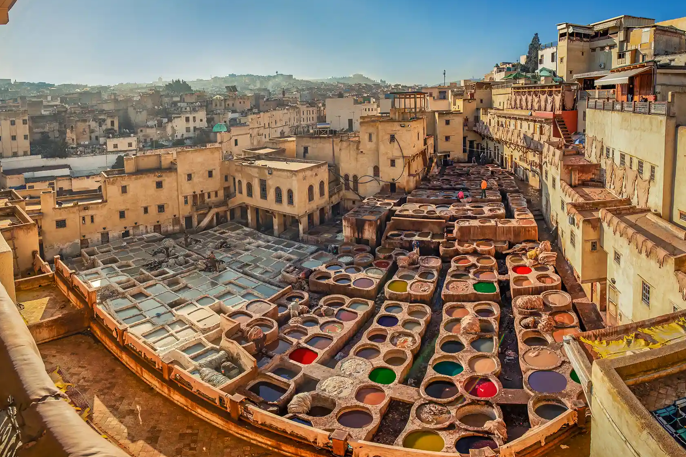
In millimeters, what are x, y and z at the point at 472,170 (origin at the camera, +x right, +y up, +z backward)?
(10937, 4860, -45256)

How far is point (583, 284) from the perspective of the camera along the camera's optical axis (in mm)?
22851

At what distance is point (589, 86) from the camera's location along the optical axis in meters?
37.1

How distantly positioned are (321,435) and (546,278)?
47.7ft

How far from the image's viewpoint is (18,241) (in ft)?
58.9

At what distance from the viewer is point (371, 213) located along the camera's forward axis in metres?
32.9

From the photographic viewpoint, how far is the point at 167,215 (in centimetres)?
3745

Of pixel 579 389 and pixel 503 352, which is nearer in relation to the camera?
pixel 579 389

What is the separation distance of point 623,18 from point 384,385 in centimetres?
4569

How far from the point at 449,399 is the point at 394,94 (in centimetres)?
3335

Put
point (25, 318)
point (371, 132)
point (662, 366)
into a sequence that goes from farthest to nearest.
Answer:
point (371, 132), point (25, 318), point (662, 366)

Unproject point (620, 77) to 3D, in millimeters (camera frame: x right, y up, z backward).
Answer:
(13365, 7272, -25676)

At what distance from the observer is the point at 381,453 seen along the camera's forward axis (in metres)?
12.7

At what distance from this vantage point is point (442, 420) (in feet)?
53.1

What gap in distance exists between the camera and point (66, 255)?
1307 inches

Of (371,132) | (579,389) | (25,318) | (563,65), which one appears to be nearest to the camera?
(25,318)

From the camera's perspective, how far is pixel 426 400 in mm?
17187

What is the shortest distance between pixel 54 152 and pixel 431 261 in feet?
155

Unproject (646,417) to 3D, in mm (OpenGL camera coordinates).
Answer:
(4147, -2580, -7265)

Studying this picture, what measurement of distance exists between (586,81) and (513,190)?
9.48 metres

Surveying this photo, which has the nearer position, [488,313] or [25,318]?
[25,318]

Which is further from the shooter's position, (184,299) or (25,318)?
(184,299)

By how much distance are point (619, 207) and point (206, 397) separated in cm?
1561
